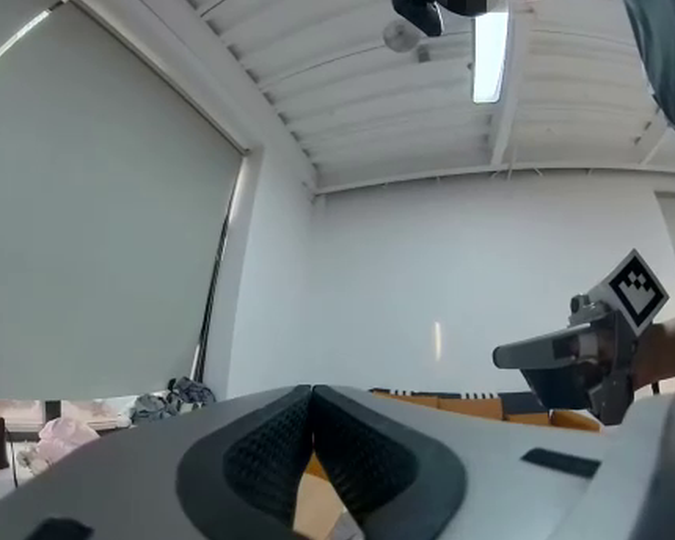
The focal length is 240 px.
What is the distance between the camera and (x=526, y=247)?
1.91 m

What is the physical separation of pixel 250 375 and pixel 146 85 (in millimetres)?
1947

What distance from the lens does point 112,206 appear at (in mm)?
819

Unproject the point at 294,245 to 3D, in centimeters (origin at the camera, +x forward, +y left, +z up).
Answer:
(213.5, 39.2, 22.5)

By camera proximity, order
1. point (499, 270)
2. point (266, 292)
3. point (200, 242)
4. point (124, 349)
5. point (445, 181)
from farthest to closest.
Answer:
1. point (445, 181)
2. point (499, 270)
3. point (266, 292)
4. point (200, 242)
5. point (124, 349)

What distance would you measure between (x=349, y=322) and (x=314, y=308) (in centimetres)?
36.7

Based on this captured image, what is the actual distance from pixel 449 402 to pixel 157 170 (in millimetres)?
2532

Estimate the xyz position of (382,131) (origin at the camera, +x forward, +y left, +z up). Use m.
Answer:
(1.967, -0.422, 1.241)

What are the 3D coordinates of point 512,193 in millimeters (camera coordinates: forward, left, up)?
(2065, -1737, 745)

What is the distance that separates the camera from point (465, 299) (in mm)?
1966

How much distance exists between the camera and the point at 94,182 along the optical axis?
722 mm

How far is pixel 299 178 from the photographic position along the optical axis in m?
2.26

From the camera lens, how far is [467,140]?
1.99 meters

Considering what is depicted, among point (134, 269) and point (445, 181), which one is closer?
point (134, 269)

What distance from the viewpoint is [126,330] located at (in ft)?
2.90

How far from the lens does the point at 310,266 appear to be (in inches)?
95.09

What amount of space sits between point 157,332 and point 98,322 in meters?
0.34

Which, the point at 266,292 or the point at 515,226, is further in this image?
the point at 515,226

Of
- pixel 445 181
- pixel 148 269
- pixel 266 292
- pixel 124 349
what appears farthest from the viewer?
pixel 445 181

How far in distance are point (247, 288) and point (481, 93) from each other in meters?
1.96

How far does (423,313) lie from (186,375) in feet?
6.20

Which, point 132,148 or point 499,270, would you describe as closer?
point 132,148

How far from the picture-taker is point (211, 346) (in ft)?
4.46
